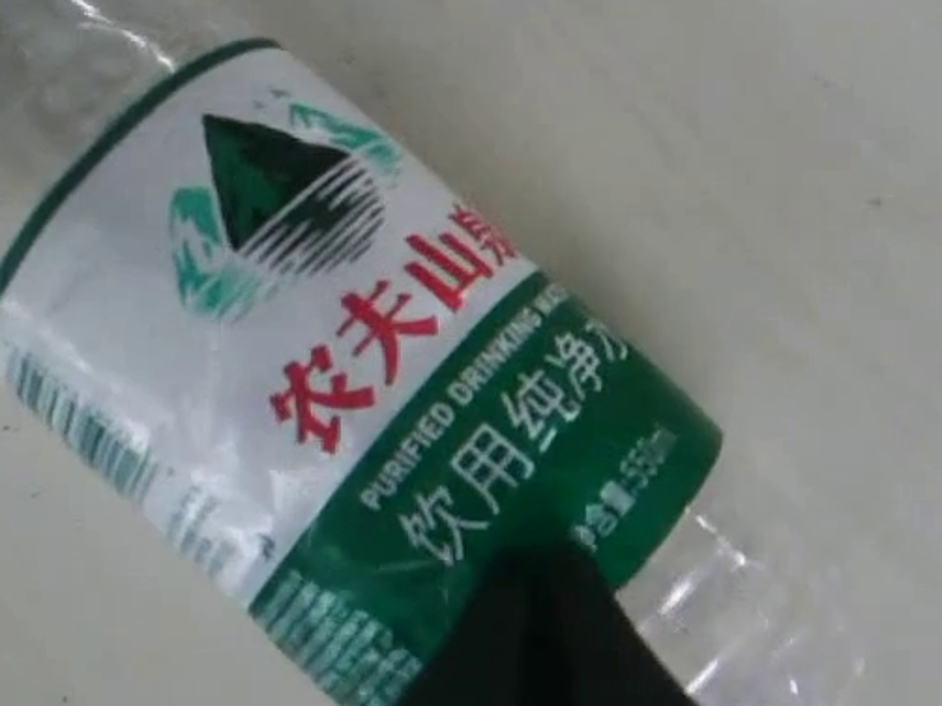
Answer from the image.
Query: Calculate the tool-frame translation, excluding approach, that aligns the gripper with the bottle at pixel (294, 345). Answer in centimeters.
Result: 3.2 left, then 3.3 up
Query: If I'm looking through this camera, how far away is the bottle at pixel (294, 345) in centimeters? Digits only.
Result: 12.1
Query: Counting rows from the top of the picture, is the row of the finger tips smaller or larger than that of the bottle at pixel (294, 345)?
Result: larger
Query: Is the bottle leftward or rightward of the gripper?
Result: left
